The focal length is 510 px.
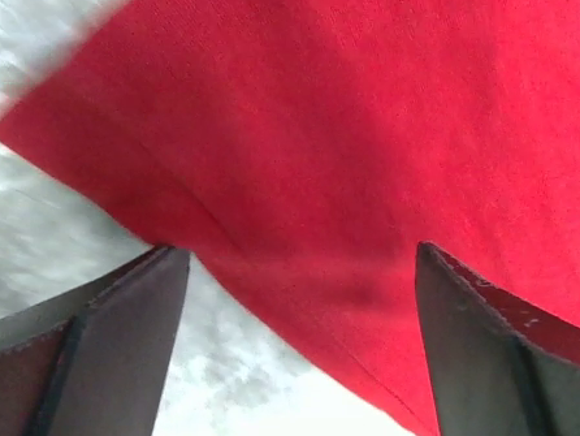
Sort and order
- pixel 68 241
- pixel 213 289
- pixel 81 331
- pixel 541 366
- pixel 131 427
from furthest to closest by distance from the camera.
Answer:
1. pixel 213 289
2. pixel 68 241
3. pixel 131 427
4. pixel 81 331
5. pixel 541 366

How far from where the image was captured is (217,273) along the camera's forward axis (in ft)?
0.53

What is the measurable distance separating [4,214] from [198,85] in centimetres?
6.0

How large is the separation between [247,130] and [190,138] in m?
0.01

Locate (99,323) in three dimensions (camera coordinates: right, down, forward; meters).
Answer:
(-0.035, 0.019, 0.097)

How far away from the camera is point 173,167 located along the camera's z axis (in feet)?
0.45

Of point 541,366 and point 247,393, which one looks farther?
point 247,393

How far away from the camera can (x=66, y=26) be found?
110 mm

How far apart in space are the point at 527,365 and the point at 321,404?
161 millimetres

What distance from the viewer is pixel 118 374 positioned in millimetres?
107

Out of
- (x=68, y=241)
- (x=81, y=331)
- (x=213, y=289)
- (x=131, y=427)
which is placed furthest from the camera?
(x=213, y=289)

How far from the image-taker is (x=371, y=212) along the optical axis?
16.4 centimetres

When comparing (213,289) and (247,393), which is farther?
(247,393)

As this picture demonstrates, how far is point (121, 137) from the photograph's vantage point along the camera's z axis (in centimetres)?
12.8

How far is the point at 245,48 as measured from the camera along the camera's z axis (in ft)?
0.40

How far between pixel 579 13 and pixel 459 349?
4.09 inches

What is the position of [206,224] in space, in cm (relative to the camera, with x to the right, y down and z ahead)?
(-2.4, 0.2, 15.1)

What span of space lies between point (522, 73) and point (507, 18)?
0.75 inches

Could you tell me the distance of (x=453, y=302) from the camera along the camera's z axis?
0.358ft

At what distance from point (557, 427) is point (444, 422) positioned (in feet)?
0.20

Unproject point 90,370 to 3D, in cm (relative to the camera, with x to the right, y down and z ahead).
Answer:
(-3.6, 2.7, 9.5)

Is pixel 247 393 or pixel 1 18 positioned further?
pixel 247 393

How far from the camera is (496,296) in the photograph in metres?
0.10
